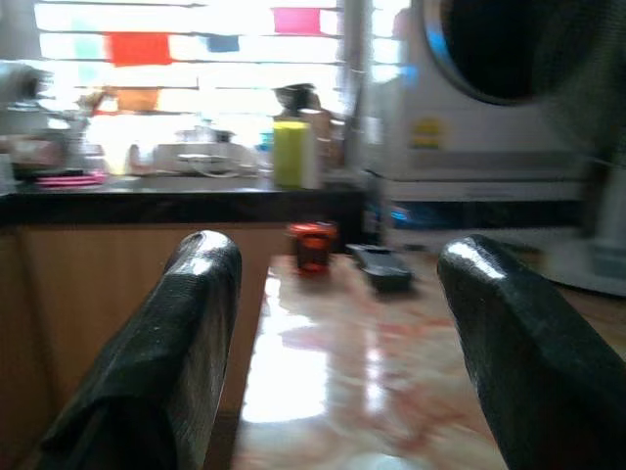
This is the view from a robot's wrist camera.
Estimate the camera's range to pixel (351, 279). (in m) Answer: Roughly 0.771 metres from the viewpoint.
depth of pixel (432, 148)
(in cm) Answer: The camera is 103.6 centimetres from pixel (432, 148).
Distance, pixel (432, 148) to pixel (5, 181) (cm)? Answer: About 134.2 centimetres apart.
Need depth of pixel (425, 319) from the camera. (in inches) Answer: About 24.2 inches from the camera.
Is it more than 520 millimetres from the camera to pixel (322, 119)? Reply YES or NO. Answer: YES.
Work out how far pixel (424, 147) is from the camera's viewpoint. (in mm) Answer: It's about 1036 millimetres away.
